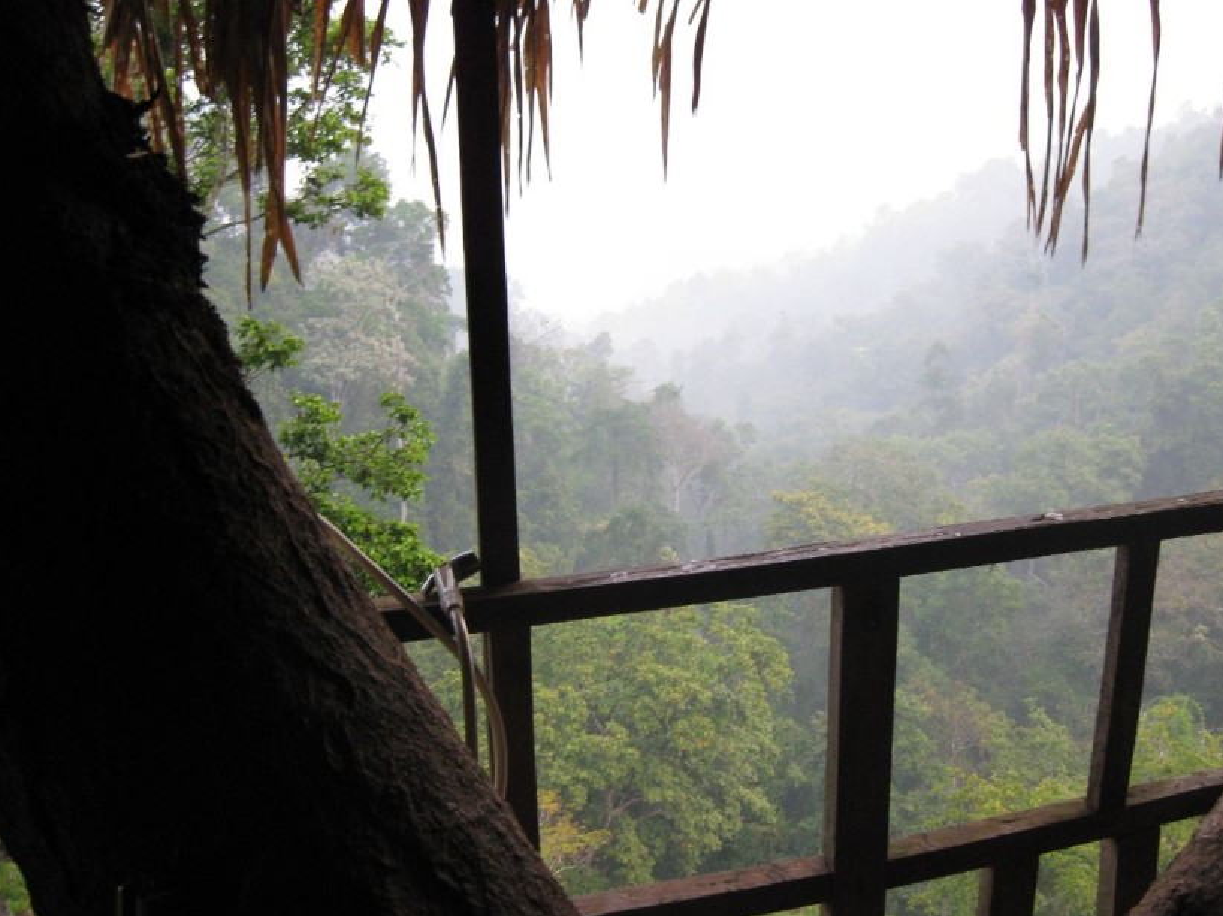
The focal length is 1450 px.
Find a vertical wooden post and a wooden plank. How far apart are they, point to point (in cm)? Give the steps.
Vertical wooden post: at (1122, 677), depth ≈ 254.7 cm
Wooden plank: at (887, 556), depth ≈ 235.6 cm
Offset in the image plane ≈ 48.9 cm
Depth offset = 254.7 − 235.6 = 19.1 cm
Distance = √(offset in the image plane² + depth offset²) = √(48.9² + 19.1²) = 52.5 cm
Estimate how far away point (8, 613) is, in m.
1.674
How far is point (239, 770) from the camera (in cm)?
168.2
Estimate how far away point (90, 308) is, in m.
1.713
